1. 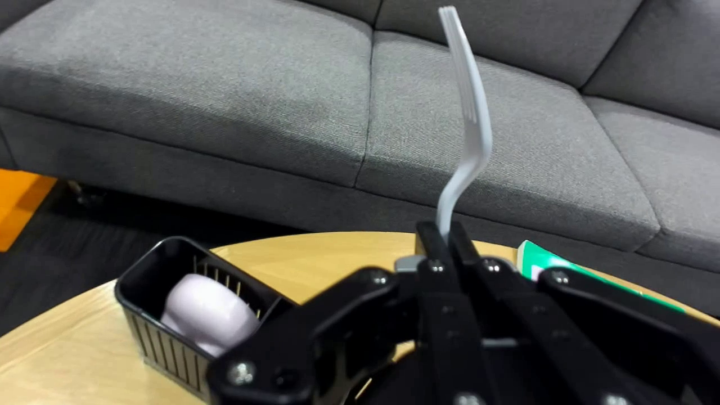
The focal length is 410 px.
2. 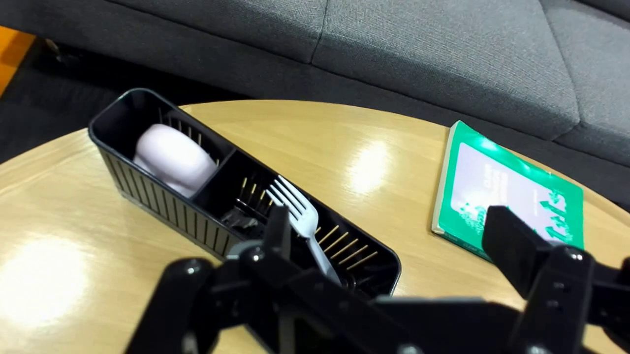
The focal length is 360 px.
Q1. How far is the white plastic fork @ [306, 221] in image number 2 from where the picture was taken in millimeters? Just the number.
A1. 305

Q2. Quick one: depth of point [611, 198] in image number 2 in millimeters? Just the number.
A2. 1235

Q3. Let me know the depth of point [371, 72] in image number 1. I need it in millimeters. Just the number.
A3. 1050

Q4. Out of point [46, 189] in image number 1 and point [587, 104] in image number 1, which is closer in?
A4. point [46, 189] in image number 1

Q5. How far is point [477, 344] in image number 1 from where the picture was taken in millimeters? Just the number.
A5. 87

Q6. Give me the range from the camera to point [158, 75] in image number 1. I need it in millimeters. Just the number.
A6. 778

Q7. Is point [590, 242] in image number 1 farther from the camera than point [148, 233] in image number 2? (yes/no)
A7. Yes.

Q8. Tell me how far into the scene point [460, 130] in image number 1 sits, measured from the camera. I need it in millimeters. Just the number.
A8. 956

